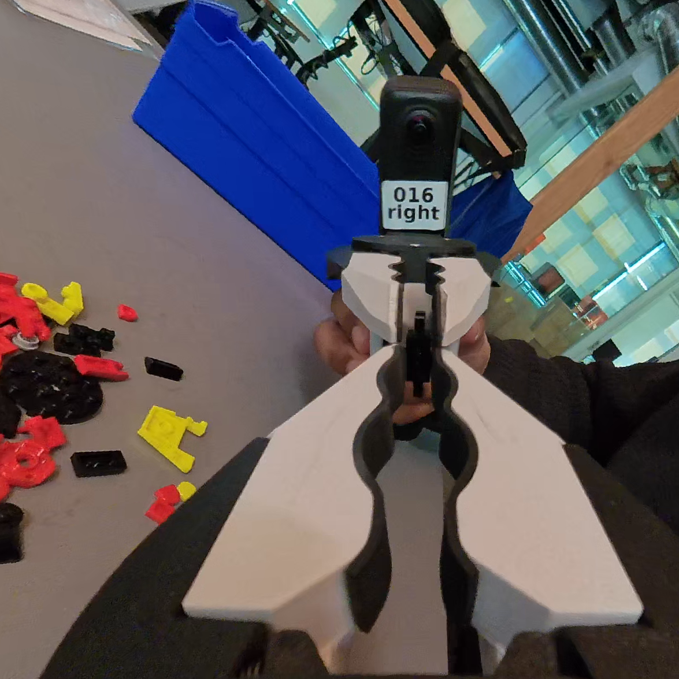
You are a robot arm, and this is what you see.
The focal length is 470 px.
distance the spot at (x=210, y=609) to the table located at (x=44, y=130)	0.343 m.
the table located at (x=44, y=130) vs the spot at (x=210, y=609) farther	The table located at (x=44, y=130).
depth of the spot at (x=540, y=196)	2.644 m.
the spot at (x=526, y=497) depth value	0.075 m.
